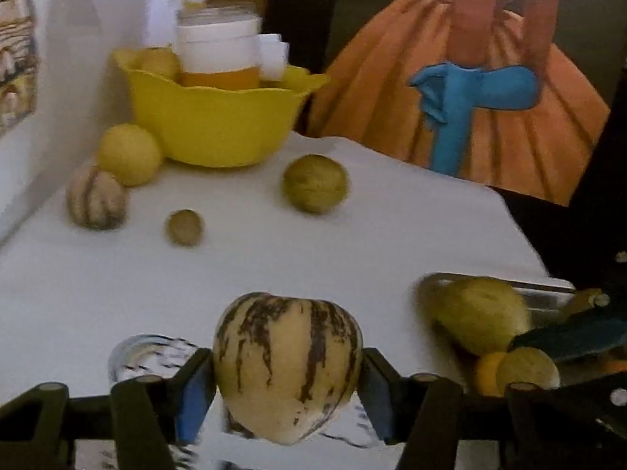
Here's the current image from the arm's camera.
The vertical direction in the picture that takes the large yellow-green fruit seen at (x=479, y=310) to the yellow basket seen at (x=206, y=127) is up.
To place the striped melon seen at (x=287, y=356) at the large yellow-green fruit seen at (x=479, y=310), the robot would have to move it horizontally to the right in the image.
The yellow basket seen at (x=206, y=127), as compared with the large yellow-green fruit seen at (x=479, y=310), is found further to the left in the image.
